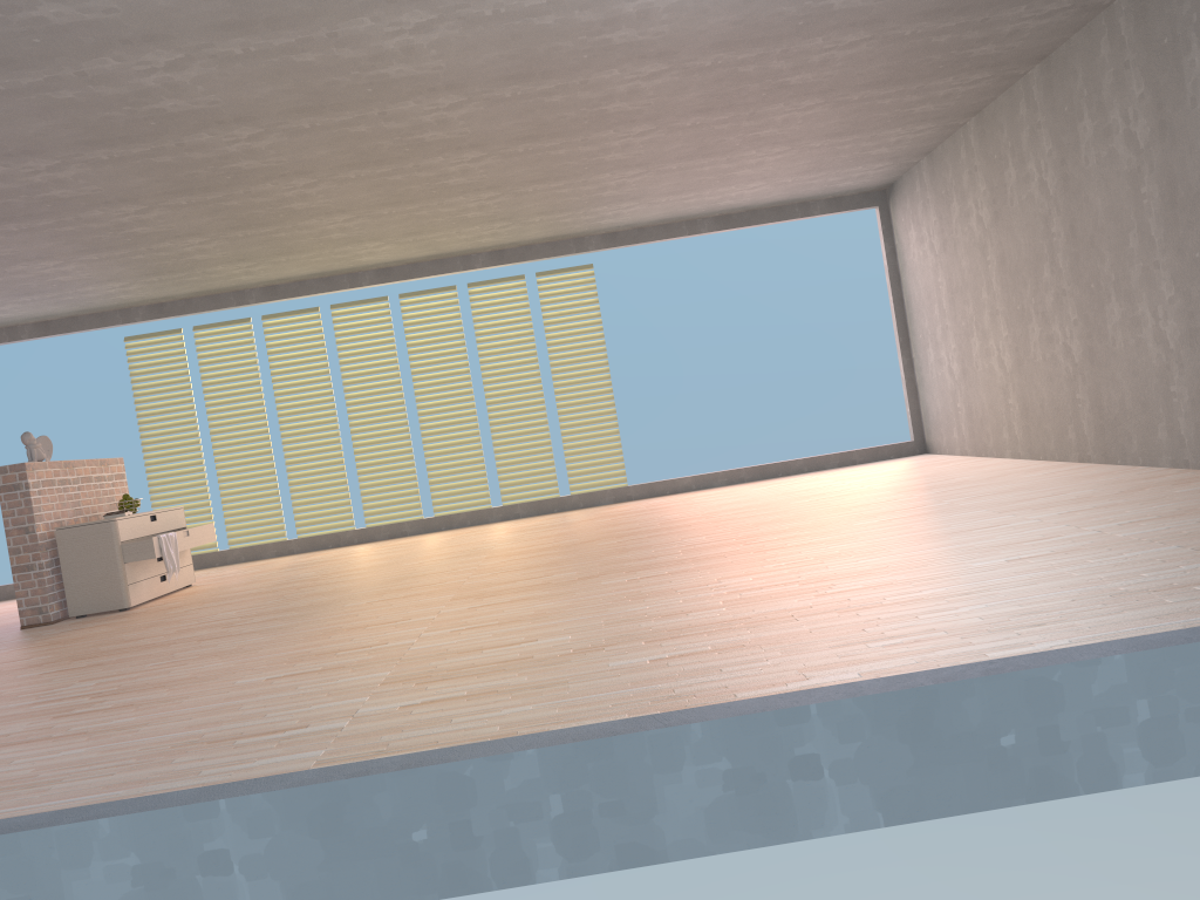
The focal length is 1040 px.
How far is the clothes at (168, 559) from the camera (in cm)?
705.6
